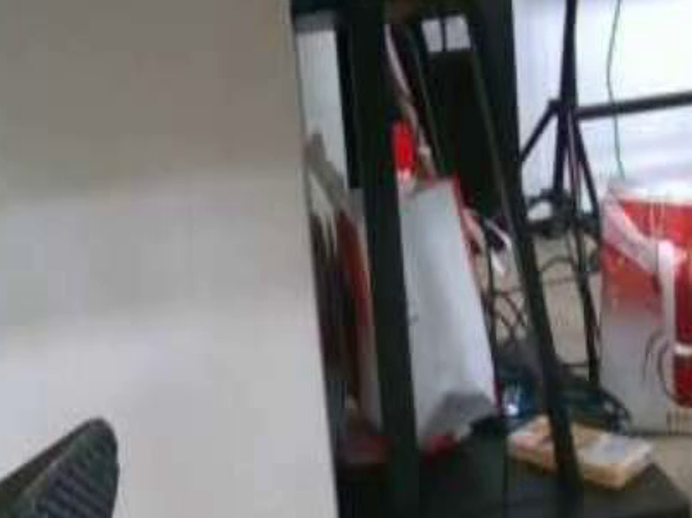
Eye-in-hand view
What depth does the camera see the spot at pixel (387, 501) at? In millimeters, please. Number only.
1088
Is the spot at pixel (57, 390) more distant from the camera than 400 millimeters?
Yep
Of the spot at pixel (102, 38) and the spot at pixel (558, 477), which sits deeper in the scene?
spot at pixel (558, 477)
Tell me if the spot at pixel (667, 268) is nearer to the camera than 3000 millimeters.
Yep
